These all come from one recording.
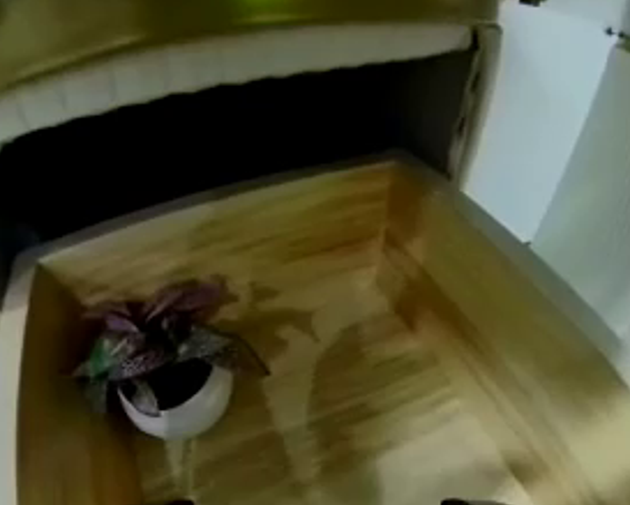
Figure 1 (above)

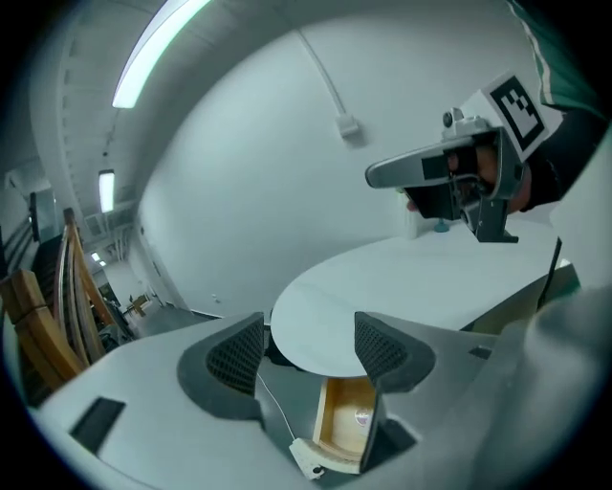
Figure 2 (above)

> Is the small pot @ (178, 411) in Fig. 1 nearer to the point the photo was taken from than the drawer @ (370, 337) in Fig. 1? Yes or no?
yes
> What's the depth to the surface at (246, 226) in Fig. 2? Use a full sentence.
The surface at (246, 226) in Fig. 2 has a depth from the camera of 96.5 cm.
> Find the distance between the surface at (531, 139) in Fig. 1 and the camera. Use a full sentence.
The surface at (531, 139) in Fig. 1 sits 55.6 cm from the camera.
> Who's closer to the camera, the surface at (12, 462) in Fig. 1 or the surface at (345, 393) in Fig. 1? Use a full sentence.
Depth-wise, of the surface at (12, 462) in Fig. 1 and the surface at (345, 393) in Fig. 1, the nearer is the surface at (12, 462) in Fig. 1.
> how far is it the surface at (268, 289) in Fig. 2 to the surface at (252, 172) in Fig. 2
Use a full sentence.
The actual distance between the surface at (268, 289) in Fig. 2 and the surface at (252, 172) in Fig. 2 is close to 86.7 cm.
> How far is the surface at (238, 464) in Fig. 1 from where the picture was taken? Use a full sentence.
The surface at (238, 464) in Fig. 1 appears at a camera distance of 16.0 cm.
